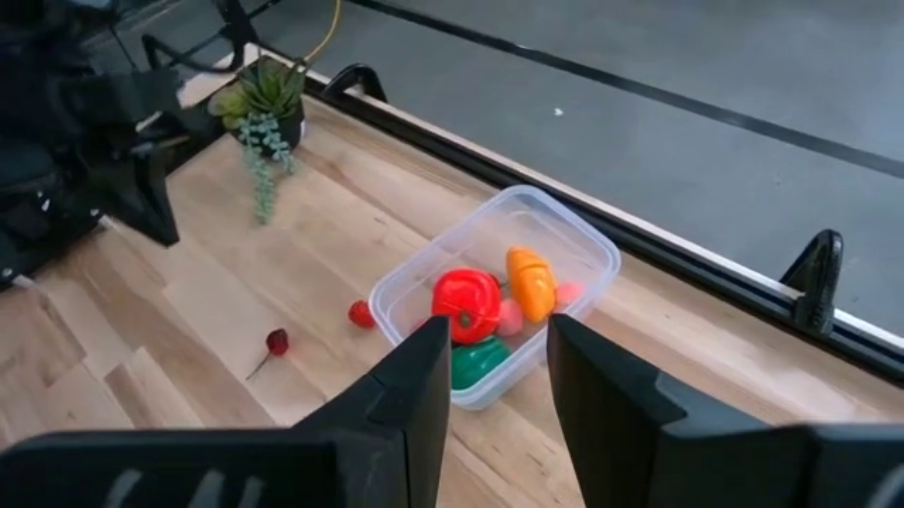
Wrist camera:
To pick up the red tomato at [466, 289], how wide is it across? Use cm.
I'd put it at 5.3 cm.
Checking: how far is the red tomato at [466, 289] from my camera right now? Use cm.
The depth is 36.1 cm.
